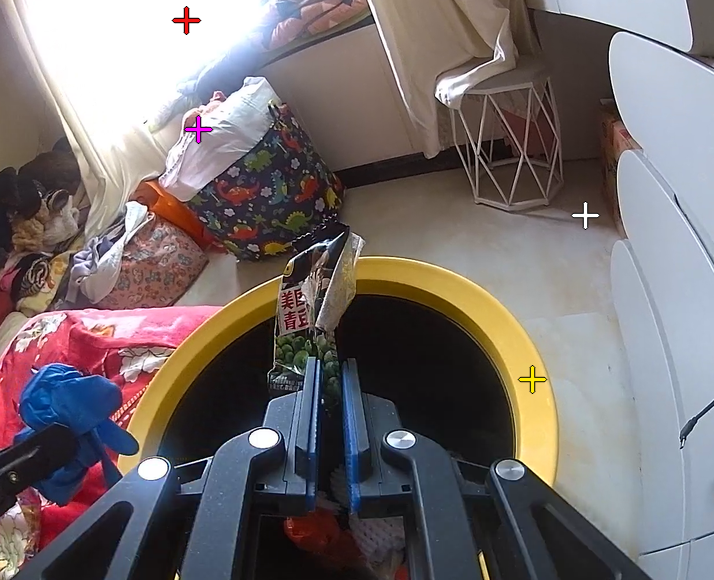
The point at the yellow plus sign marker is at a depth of 149 mm.
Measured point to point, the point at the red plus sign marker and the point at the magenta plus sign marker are 915 mm apart.
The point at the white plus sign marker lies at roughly 898 mm from the camera.
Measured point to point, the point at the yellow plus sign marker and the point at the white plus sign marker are 1004 mm apart.
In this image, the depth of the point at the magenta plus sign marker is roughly 959 mm.
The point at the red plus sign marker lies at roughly 1214 mm from the camera.
